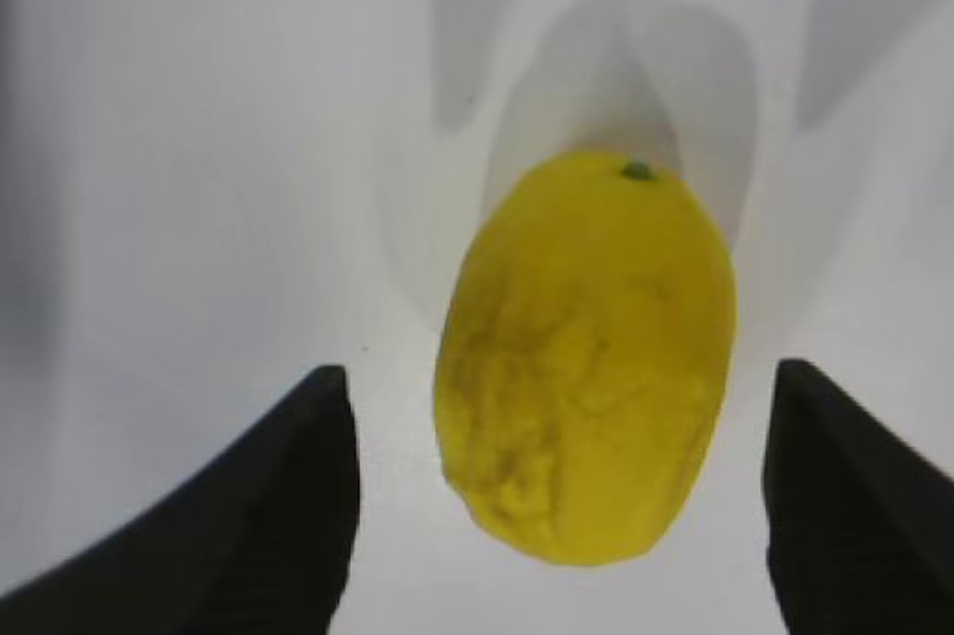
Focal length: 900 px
To aim the arm at the lemon near <591, 364>, jog it 0.5 cm to the right and 0.4 cm up.
The along-axis distance from the fingertips to the lemon near <591, 364> works out to 0.8 cm.
